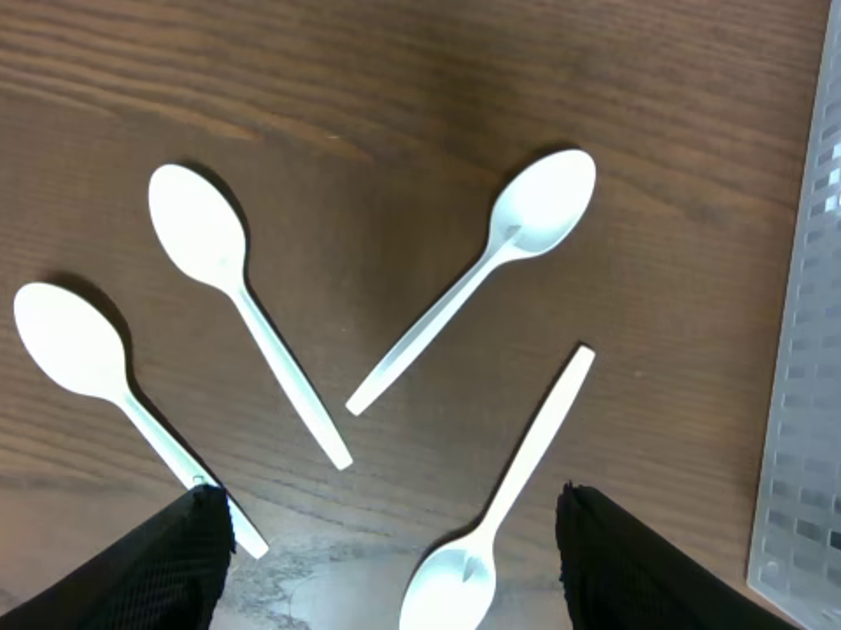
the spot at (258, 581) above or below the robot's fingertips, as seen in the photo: below
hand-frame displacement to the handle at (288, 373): left: 1.9 inches, down: 3.0 inches and forward: 6.5 inches
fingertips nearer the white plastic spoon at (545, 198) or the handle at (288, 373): the handle
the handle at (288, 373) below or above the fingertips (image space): above
